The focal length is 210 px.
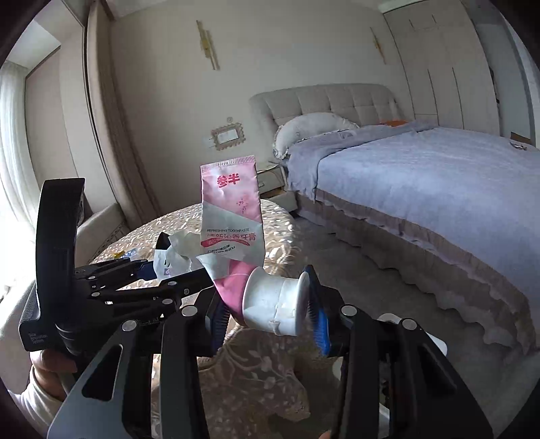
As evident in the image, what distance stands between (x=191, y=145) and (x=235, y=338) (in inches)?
66.86

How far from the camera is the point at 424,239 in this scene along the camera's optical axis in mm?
584

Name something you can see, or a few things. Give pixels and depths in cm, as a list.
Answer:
- lilac cover (421, 176): 57.6 cm

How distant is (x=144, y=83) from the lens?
1233 millimetres

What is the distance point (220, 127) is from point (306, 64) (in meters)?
1.113

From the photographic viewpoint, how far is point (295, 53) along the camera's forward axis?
1.559 metres

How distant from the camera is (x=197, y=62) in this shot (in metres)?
1.330

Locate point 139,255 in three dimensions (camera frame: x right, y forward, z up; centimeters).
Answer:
(-37.0, 50.4, -9.5)

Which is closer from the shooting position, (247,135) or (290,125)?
(290,125)

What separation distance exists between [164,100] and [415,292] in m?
2.128

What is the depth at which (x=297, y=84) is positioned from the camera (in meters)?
1.686

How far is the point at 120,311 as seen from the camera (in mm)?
89

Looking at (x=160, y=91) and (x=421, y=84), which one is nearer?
(x=160, y=91)

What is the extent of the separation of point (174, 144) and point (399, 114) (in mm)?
2638

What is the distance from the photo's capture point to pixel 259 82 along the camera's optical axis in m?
1.577

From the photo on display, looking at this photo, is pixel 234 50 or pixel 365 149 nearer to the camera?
pixel 365 149

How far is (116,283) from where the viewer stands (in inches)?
5.66

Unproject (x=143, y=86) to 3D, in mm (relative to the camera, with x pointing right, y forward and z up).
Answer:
(-1071, 1237, 1149)
